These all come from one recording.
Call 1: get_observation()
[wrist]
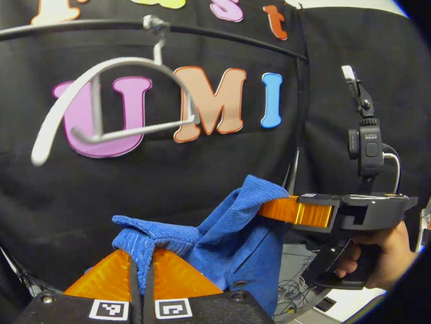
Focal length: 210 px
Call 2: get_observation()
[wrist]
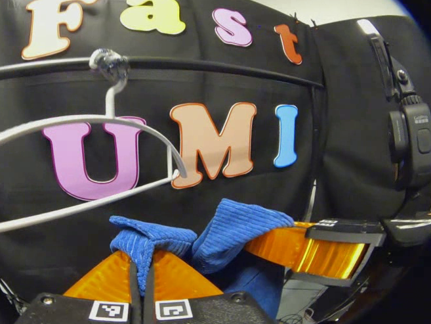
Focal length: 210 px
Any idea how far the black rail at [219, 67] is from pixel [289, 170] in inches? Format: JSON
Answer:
{"value_in": 29.6}
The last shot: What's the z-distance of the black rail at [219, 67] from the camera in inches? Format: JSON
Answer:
{"value_in": 10.5}
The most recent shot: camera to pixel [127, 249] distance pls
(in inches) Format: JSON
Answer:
{"value_in": 4.6}
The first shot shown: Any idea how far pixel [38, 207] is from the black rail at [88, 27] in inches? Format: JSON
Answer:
{"value_in": 25.3}
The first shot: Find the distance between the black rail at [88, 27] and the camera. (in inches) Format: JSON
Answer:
{"value_in": 6.9}
